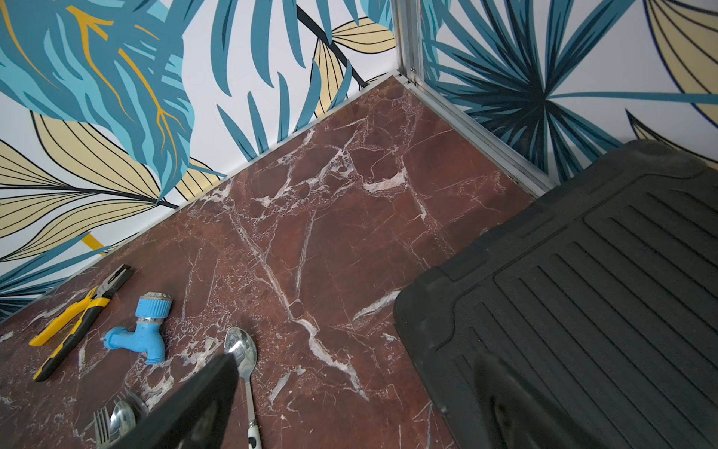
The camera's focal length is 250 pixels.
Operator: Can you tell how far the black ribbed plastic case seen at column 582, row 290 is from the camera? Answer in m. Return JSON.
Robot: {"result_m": 0.181}
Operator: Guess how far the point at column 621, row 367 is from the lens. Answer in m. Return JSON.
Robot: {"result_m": 0.158}
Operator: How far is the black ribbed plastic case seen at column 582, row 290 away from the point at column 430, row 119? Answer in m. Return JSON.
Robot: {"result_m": 0.295}
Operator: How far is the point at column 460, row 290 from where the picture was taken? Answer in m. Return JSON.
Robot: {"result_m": 0.202}
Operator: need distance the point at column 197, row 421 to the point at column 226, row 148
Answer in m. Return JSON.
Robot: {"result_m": 0.466}
